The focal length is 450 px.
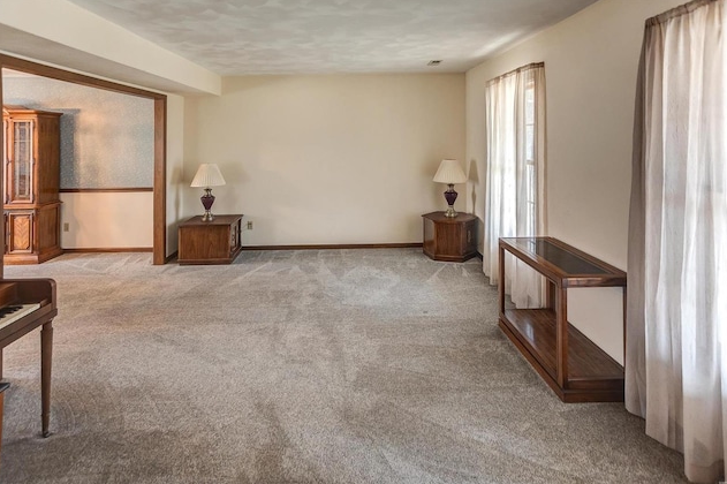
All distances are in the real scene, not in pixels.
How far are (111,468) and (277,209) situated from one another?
5.08 m

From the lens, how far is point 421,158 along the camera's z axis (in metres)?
6.81

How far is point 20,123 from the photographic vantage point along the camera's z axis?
5909 mm

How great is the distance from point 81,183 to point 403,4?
557 cm

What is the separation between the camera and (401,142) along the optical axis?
22.2 feet

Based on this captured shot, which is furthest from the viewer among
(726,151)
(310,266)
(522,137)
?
(310,266)

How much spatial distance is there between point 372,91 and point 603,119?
165 inches

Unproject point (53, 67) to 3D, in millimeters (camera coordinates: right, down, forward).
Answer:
(-2849, -1605, 4184)

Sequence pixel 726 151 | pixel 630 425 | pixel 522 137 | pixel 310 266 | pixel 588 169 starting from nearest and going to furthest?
pixel 726 151, pixel 630 425, pixel 588 169, pixel 522 137, pixel 310 266

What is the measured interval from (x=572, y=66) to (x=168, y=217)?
16.9 feet

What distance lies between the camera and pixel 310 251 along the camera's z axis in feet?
22.0

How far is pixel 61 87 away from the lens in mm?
6450

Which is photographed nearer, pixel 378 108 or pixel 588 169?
pixel 588 169

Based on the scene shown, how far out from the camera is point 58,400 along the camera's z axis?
2.56 metres

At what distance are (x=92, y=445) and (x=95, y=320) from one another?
2009 millimetres

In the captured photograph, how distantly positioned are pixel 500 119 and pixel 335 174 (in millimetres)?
2757

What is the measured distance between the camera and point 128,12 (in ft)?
11.5

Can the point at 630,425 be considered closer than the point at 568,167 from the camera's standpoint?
Yes

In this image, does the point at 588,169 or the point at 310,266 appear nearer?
the point at 588,169

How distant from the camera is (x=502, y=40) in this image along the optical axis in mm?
4501

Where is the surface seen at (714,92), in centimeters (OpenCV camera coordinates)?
(143, -61, 185)

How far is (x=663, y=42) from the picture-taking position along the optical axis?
2.12 m

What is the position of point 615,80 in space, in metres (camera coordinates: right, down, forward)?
(1.58, -1.01, 2.84)
